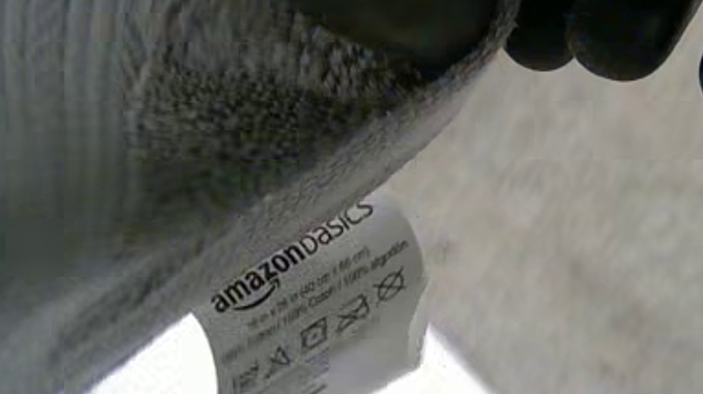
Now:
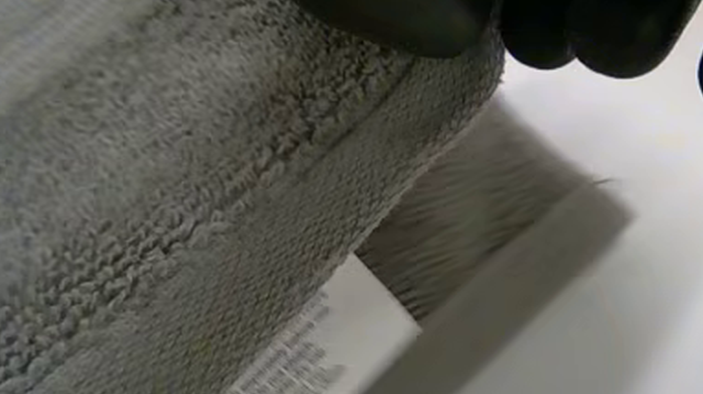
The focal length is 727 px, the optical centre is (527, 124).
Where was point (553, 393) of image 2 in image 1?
out of view
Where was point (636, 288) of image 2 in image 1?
out of view
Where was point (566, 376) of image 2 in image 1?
out of view
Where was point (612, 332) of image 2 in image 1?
out of view
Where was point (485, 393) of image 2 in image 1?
out of view
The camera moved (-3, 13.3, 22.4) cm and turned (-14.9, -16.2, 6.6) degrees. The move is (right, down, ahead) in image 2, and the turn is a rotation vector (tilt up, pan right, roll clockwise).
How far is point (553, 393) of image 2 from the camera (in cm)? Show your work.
In image 1: out of view, so can't triangulate
Estimated depth ≈ 27.8 cm
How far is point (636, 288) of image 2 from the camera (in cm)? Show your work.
In image 1: out of view, so can't triangulate
Estimated depth ≈ 31.8 cm
